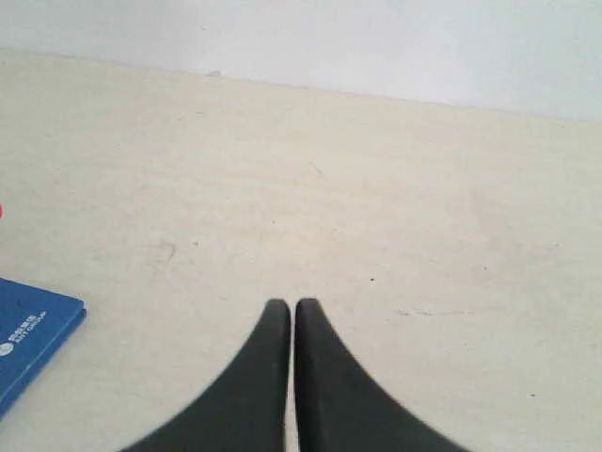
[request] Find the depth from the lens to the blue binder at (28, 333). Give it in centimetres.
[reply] 29.3 centimetres
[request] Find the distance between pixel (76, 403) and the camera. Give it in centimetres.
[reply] 27.2 centimetres
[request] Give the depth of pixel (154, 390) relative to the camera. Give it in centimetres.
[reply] 28.1 centimetres
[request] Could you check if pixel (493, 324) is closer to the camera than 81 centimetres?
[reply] yep
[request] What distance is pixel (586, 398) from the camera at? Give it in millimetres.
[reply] 294 millimetres
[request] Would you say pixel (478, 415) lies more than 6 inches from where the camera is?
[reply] yep
